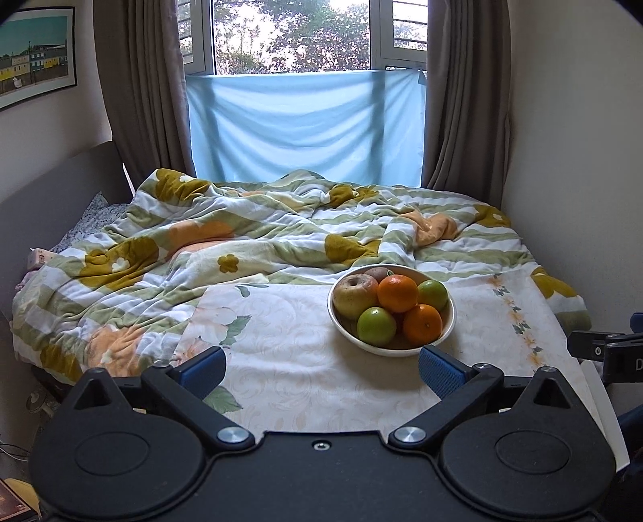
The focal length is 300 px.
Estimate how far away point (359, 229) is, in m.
1.047
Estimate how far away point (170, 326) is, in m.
0.699
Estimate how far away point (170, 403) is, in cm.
7.1
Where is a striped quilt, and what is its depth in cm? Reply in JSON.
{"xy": [115, 303], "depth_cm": 75.4}
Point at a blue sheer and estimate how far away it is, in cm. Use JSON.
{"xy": [351, 125], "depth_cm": 142.7}
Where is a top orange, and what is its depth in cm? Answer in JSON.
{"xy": [398, 292], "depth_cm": 39.3}
